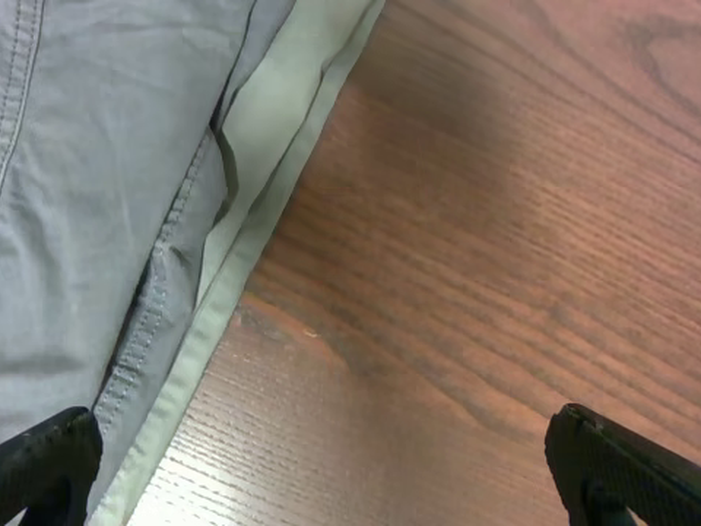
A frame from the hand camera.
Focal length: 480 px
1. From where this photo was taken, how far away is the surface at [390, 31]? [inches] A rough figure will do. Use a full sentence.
The surface at [390, 31] is at a depth of 11 in.
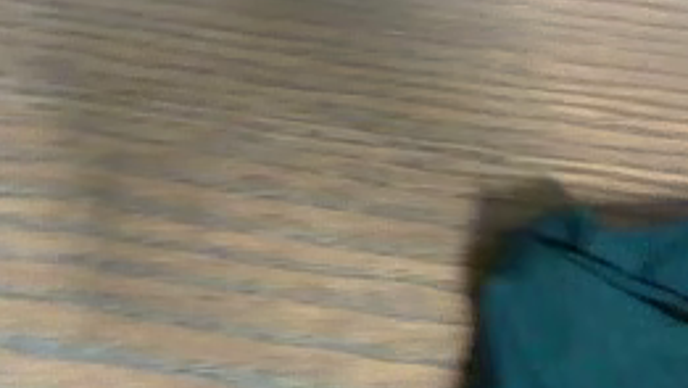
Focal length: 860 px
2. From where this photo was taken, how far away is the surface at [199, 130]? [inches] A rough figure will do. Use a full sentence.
The surface at [199, 130] is at a depth of 11 in.
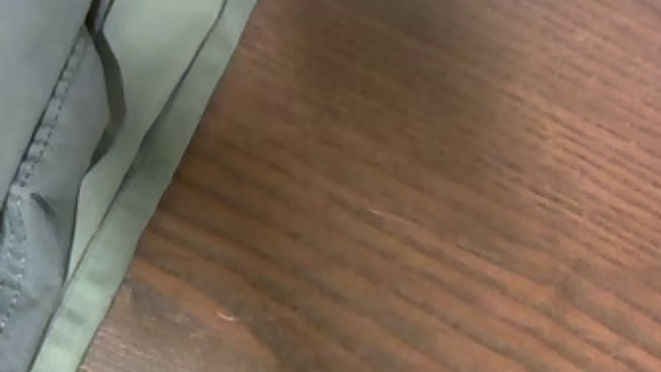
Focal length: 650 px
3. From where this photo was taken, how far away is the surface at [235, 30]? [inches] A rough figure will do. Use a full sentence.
The surface at [235, 30] is at a depth of 10 in.
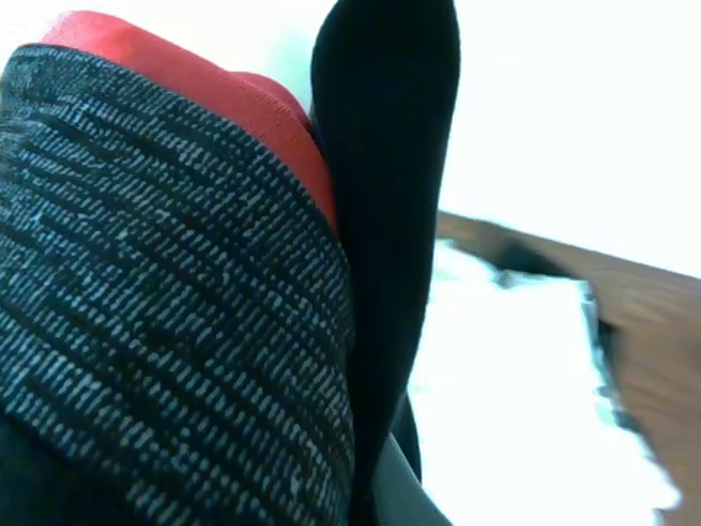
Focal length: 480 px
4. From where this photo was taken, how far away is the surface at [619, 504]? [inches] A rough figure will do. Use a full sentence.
The surface at [619, 504] is at a depth of 13 in.
